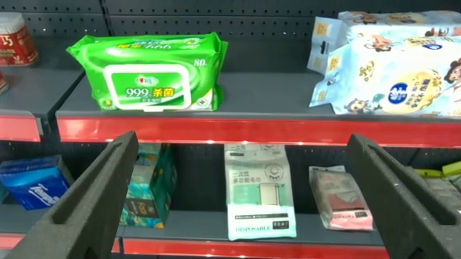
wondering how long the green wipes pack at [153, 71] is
17.8 centimetres

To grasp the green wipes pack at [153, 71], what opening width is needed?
10.5 centimetres

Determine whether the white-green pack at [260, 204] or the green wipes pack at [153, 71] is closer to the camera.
The green wipes pack

